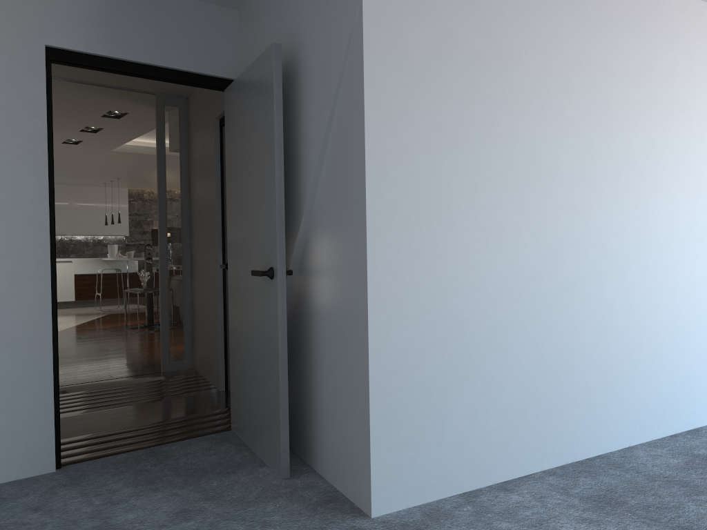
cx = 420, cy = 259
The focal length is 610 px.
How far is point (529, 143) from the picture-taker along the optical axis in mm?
2851

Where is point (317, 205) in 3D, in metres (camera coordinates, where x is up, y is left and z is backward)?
(0.25, 0.48, -2.85)

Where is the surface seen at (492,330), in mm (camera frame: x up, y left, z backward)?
(-324, -325, -2735)

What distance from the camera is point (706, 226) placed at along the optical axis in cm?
359

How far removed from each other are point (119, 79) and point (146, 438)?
304cm

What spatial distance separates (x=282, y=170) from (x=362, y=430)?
48.8 inches

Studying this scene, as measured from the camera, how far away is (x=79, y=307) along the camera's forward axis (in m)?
12.3

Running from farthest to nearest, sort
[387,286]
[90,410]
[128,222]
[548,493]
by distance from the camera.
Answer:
[128,222], [90,410], [548,493], [387,286]

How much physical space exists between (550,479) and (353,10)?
2.22 meters

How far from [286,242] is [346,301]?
0.68m

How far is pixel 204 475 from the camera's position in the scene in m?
2.91

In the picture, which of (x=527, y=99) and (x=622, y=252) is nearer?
(x=527, y=99)

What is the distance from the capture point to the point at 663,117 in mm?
3371

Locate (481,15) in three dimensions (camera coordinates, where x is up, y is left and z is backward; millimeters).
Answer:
(1081, -273, -2696)

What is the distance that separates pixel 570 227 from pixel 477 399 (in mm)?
967

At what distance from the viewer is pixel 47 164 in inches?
117

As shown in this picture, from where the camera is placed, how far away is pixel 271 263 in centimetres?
289

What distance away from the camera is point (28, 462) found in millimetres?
2915

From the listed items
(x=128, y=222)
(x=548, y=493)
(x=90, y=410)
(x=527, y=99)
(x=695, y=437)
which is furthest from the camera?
(x=128, y=222)

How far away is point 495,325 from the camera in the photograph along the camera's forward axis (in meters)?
2.74

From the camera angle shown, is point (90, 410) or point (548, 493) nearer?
point (548, 493)

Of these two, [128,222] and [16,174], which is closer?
[16,174]

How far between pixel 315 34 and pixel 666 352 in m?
2.49
